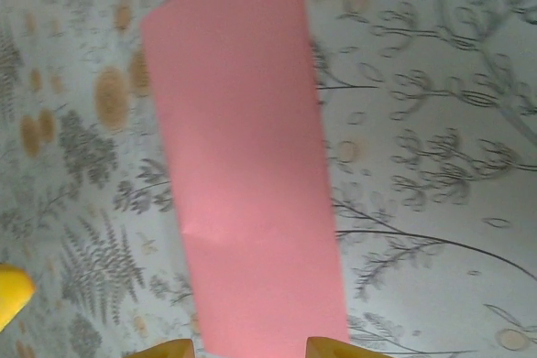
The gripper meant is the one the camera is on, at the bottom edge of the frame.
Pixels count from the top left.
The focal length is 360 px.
### If we only count the gripper's forward direction, how far is the paper at <230, 66> from the fingertips?
(a) 0.242 meters
(b) 0.961 meters
(c) 0.121 meters
(d) 0.482 meters
c

### Which horizontal and vertical shift centers the end effector on the paper at <230, 66>?
(a) 0.008 meters left, 0.066 meters up
(b) 0.008 meters left, 0.066 meters down
a

### Please find the distance between the sheet at <59, 178> and the gripper's fingertips.
(a) 0.043 meters
(b) 0.081 meters
(c) 0.153 meters
(d) 0.288 meters
d

